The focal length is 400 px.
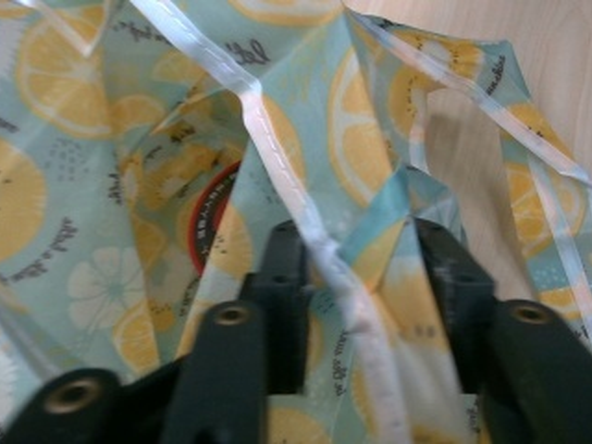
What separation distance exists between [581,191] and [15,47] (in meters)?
0.232

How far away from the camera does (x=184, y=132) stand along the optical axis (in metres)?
0.195

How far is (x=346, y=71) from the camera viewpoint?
0.108 meters

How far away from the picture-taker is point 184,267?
206 millimetres

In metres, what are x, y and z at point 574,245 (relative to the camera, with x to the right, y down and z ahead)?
(0.130, 0.011, 0.177)

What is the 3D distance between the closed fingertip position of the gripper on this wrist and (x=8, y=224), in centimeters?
11.1

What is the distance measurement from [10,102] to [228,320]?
0.398ft

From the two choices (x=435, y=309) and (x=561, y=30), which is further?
(x=561, y=30)

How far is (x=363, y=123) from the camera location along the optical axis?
0.102 m

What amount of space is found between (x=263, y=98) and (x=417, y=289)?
0.063 meters

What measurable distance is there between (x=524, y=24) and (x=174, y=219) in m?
0.242

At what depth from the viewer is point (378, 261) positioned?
8.8 cm

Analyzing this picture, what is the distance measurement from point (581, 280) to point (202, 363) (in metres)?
0.186

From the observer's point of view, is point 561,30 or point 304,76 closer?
point 304,76

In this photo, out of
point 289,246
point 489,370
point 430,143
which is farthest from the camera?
point 430,143

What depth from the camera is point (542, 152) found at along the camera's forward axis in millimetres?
175

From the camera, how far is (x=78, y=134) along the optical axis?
0.153m

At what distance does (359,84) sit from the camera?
0.346 ft

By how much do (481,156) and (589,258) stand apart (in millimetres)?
76

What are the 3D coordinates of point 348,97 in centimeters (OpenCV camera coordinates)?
(1.4, -3.3, 10.6)

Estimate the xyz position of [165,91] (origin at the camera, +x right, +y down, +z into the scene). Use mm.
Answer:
(-57, -58, 181)

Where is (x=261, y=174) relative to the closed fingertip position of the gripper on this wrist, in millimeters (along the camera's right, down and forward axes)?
(-28, -22, 14)

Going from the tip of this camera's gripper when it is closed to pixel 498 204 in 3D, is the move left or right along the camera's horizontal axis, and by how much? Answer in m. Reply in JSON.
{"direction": "right", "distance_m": 0.090}

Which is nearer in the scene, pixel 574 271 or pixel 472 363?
pixel 472 363

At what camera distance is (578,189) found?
0.177 meters

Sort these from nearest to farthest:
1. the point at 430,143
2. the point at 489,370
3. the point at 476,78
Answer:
the point at 489,370
the point at 476,78
the point at 430,143

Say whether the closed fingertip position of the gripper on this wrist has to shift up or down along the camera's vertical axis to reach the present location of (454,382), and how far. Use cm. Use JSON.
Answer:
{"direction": "down", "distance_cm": 2.2}
